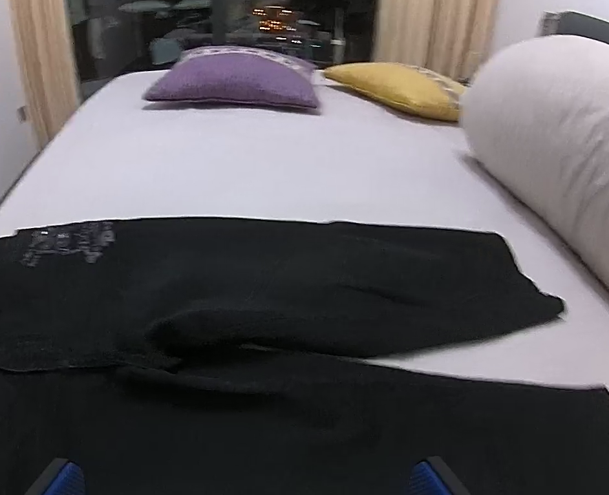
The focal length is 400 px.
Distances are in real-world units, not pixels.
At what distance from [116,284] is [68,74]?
105.57 inches

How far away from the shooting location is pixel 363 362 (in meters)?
0.301

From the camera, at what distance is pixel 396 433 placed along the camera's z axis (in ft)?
0.798

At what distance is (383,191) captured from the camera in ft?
1.945

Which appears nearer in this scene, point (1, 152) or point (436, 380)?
point (436, 380)

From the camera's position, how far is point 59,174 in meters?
0.578

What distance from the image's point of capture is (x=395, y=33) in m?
2.868

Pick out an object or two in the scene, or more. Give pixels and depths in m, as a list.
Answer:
- pants [244, 466]: 0.208 m
- bed [244, 181]: 0.570 m

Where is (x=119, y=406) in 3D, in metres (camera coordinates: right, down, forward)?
(-0.119, 0.100, 0.224)

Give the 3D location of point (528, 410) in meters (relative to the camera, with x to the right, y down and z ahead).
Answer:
(0.194, 0.120, 0.277)

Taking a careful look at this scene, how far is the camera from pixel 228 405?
23.9 centimetres

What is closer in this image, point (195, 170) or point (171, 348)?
point (171, 348)

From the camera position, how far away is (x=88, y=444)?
0.198 metres

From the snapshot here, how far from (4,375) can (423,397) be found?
1.029 feet

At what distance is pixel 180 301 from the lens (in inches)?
12.24

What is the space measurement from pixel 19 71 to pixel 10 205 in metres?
2.163

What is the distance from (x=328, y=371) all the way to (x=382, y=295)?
10.8 cm

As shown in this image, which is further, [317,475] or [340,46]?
[340,46]
